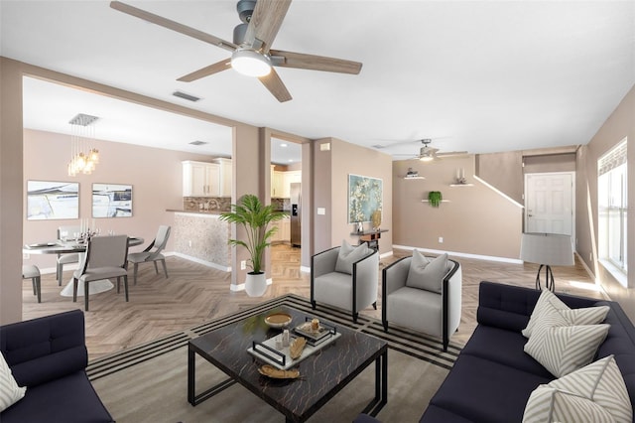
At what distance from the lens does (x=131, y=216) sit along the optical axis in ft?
20.5

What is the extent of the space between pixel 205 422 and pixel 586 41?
12.2 feet

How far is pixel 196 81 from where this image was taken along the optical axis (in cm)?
295

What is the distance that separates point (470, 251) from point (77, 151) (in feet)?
28.6

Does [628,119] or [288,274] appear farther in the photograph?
[288,274]

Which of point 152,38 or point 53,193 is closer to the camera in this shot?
point 152,38

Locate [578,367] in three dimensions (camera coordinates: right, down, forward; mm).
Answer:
(1291, 772, 1434)

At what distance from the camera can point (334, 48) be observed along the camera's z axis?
2283 millimetres

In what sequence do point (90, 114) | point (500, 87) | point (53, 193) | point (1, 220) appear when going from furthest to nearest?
point (53, 193)
point (90, 114)
point (500, 87)
point (1, 220)

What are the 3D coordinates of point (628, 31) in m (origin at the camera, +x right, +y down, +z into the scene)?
(2.16, -1.25, 2.01)

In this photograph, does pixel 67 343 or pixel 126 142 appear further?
pixel 126 142

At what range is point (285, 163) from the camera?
9086mm

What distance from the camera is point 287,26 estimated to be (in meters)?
2.01

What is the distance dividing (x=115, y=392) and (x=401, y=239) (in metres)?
7.20

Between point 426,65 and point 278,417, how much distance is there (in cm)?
293

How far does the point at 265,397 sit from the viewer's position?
1.47 m

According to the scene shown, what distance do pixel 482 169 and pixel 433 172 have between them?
44.1 inches

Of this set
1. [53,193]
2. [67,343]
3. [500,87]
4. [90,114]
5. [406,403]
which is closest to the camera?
[67,343]

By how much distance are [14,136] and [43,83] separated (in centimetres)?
106

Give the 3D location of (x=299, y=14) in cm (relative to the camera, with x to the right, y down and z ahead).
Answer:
(-12, -128, 189)

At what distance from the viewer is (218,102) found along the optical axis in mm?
3566

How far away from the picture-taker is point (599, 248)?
15.1 ft

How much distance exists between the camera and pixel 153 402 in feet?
6.42
